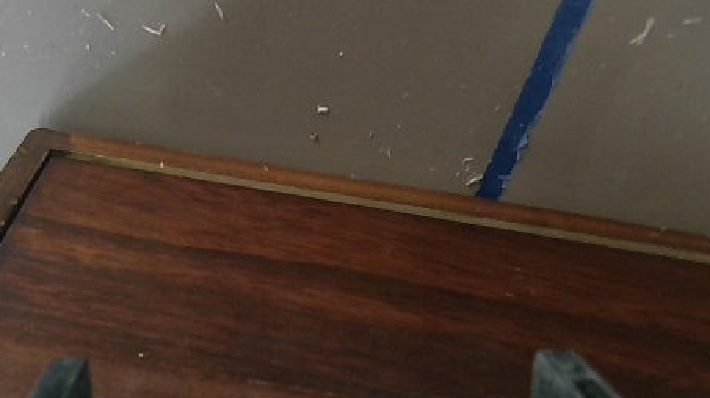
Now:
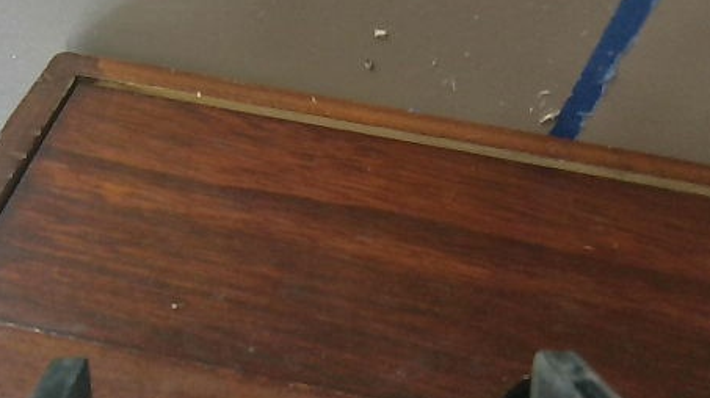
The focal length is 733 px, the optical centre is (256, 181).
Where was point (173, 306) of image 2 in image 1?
[140, 355]
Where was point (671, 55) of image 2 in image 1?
[572, 126]
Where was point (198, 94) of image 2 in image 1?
[161, 165]
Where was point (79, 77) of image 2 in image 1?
[52, 151]
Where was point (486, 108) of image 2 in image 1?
[418, 174]
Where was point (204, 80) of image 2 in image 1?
[166, 152]
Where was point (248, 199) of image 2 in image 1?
[207, 259]
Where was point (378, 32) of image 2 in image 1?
[320, 108]
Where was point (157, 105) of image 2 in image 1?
[124, 176]
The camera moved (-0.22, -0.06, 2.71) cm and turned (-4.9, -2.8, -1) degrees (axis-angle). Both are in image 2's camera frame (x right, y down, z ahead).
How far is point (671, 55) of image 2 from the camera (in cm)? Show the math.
Same point in image 1: (572, 126)
Lens distortion: small
Corrected for the turn = (572, 126) rotated by (4.9, 2.8, 1) degrees = (620, 66)
Shift in x = 620 − 671 = -51 px
Pixels from centre = 620 − 256 = 364 px
Depth = (focal length × move right − pixels from centre × move ahead) ÷ shift = (733 × (-0.22) − 364 × 2.71) ÷ (-51) = (-161.26 − 986.44) ÷ (-51) = -1147.7 ÷ (-51) = 22.5 cm
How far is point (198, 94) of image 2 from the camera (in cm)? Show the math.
Same point in image 1: (161, 165)
Lens distortion: small
Corrected for the turn = (161, 165) rotated by (4.9, 2.8, 1) degrees = (198, 101)
Shift in y = 101 − 94 = 7 px, too small to triangulate
Depth ≈ 25.5 cm
